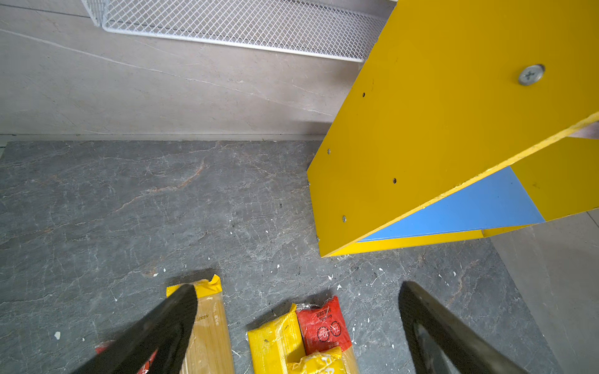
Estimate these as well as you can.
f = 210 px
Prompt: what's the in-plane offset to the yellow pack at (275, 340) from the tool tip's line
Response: left: 3.7cm and down: 29.1cm

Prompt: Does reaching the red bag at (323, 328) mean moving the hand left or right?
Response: right

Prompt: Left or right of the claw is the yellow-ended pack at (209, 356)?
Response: left

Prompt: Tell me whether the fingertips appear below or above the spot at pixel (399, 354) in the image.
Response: above

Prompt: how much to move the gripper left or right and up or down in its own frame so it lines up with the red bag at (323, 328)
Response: right: 4.5cm and down: 29.7cm

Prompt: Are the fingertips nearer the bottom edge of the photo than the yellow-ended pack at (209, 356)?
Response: no

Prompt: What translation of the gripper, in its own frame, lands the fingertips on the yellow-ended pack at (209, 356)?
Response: left: 13.2cm, down: 27.5cm and forward: 10.8cm

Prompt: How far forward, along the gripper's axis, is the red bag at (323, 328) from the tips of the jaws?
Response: 15.5cm

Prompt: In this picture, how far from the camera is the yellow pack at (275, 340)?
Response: 34.4cm

